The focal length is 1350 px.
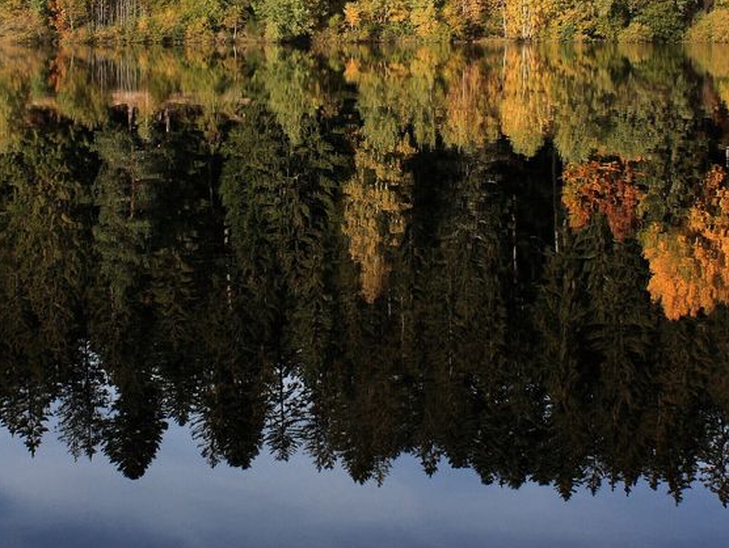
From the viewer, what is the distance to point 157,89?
40.6m

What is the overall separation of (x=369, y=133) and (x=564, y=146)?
4.43 m

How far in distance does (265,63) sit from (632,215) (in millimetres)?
38552

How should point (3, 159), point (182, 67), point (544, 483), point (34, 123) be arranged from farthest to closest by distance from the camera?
1. point (182, 67)
2. point (34, 123)
3. point (3, 159)
4. point (544, 483)

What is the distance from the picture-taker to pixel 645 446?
932 cm

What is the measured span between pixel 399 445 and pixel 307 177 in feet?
38.2

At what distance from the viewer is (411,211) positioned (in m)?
17.8

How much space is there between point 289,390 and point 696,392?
10.2 ft

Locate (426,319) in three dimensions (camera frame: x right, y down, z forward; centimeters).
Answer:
(57, 41, 1237)

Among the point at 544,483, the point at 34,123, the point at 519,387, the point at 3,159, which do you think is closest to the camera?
the point at 544,483

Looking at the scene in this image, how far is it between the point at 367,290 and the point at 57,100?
25.4 meters

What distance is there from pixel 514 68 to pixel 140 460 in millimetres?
40940

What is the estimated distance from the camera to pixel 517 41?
68.0m

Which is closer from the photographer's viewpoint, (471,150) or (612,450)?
(612,450)

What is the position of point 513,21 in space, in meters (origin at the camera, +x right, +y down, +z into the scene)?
(7.56, -12.82, 68.10)

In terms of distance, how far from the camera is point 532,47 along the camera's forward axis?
6345cm

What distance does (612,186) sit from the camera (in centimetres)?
1934

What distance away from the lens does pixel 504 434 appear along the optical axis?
964 cm

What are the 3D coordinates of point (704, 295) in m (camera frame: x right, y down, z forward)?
(3.24, 0.20, 12.90)

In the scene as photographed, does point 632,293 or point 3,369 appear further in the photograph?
point 632,293

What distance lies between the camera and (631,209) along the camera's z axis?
17.6 metres

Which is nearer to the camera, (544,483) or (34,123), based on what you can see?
(544,483)

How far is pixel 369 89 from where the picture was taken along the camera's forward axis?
39.4 m
